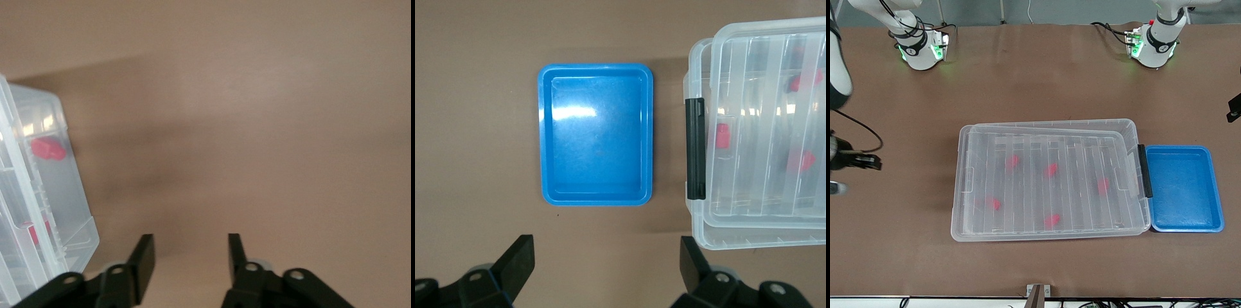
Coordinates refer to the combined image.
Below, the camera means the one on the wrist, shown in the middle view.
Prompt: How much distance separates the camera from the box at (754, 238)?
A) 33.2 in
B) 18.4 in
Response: B

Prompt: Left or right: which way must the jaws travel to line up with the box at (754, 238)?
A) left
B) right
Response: B

